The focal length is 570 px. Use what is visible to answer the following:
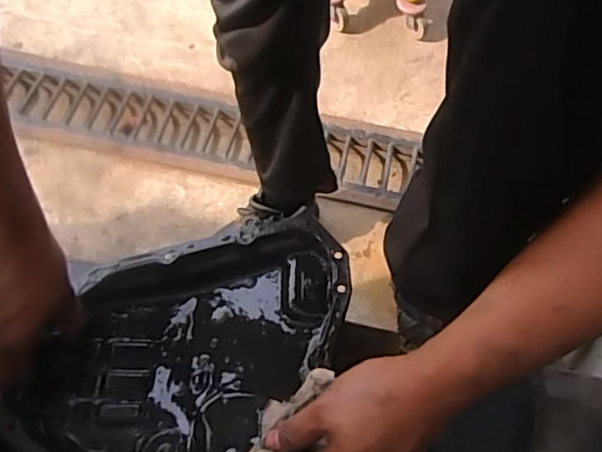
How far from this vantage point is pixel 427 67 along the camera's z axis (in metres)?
1.406

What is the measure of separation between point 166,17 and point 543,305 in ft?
4.621

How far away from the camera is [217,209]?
3.898 feet

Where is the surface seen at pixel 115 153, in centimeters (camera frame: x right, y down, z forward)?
(-40.2, -15.8, 127.9)

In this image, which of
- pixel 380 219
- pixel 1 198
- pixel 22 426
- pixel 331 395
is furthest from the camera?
pixel 380 219

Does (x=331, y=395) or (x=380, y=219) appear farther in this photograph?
(x=380, y=219)

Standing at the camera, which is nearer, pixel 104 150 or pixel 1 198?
pixel 1 198

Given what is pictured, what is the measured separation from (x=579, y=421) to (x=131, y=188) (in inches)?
38.68

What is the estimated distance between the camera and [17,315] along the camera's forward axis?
432 mm

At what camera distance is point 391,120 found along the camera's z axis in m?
1.329

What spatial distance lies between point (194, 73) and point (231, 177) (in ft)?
1.050

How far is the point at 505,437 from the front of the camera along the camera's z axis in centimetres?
42.4

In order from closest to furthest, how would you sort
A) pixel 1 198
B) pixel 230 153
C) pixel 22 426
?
pixel 1 198 → pixel 22 426 → pixel 230 153

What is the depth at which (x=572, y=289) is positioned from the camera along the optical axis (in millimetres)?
279

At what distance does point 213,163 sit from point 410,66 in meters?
0.558

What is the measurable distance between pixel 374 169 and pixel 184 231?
1.456ft

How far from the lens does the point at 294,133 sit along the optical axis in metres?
0.846

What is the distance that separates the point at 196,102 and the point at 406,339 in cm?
100.6

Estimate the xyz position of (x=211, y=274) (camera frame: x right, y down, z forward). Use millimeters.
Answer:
(-85, 47, 555)

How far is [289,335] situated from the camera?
519 mm

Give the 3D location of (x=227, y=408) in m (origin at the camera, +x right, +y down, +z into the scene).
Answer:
(-0.063, 0.159, 0.497)

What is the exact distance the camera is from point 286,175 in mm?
927
